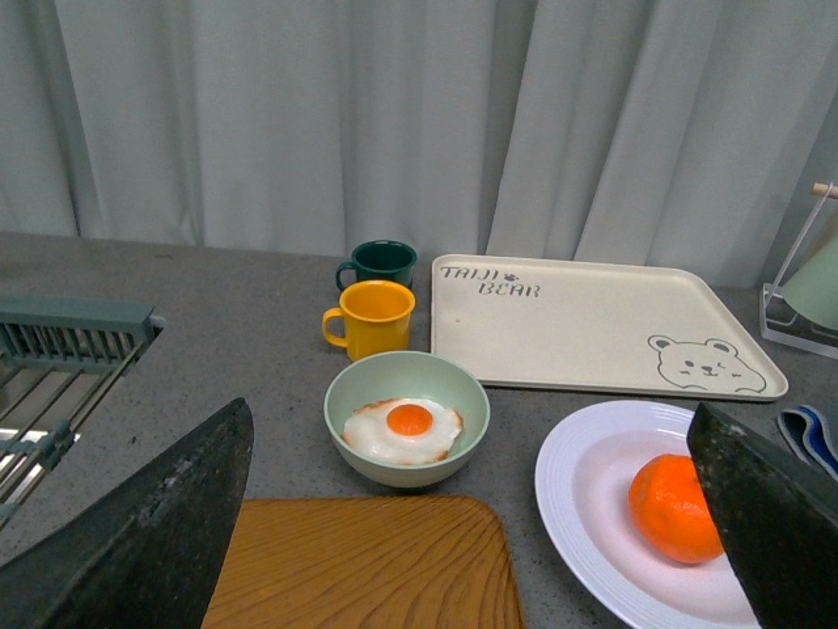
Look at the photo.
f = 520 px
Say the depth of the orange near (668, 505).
362 millimeters

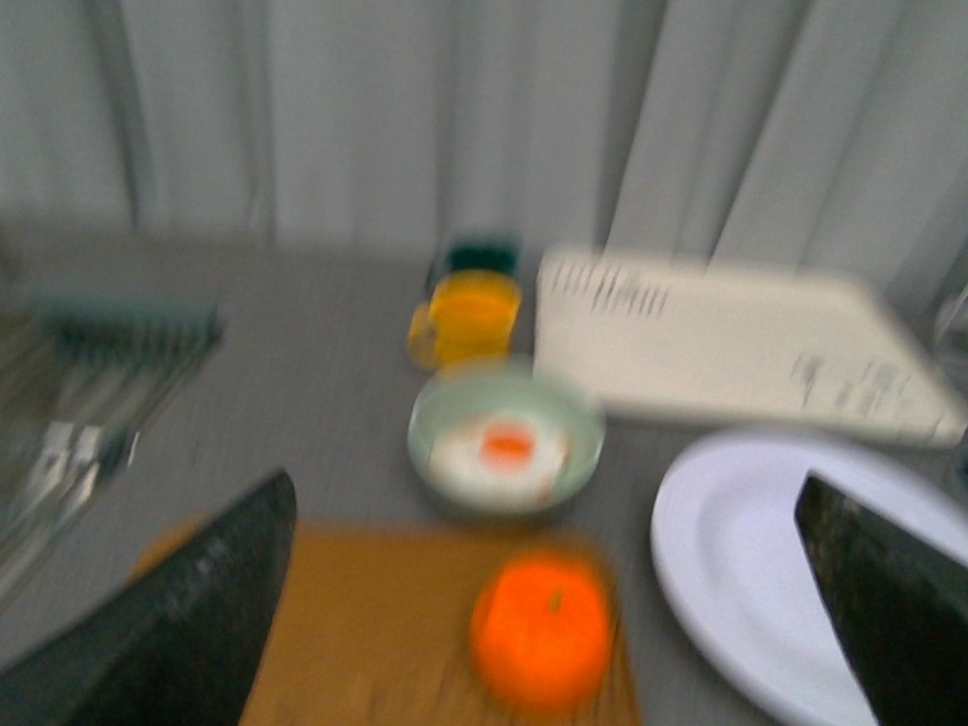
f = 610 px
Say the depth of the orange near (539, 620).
291 millimeters

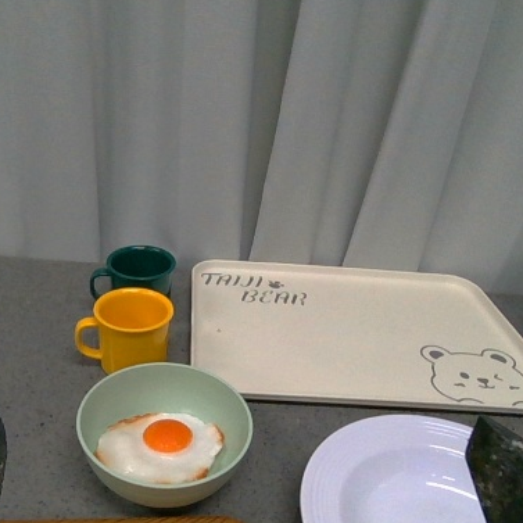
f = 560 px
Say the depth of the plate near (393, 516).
421 millimeters

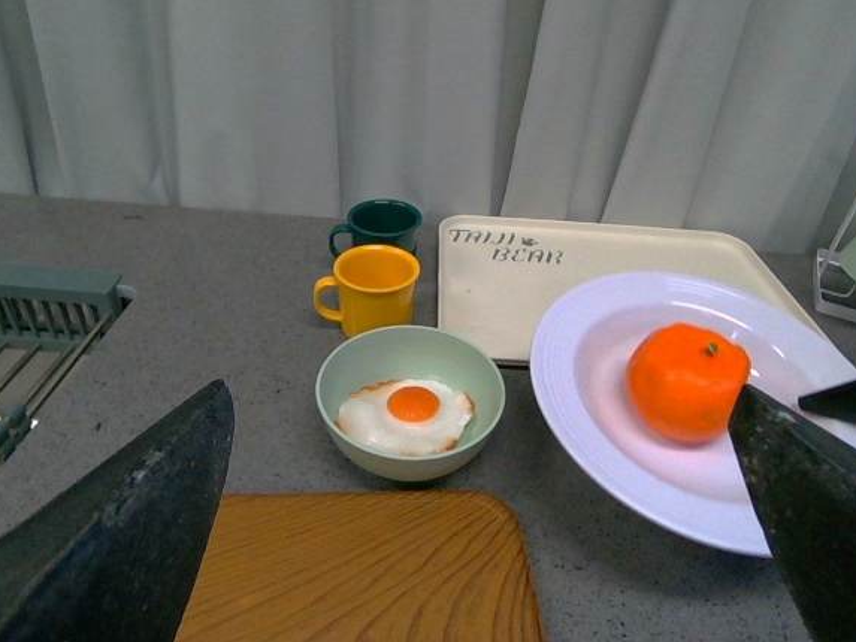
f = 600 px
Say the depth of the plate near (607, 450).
338 millimeters

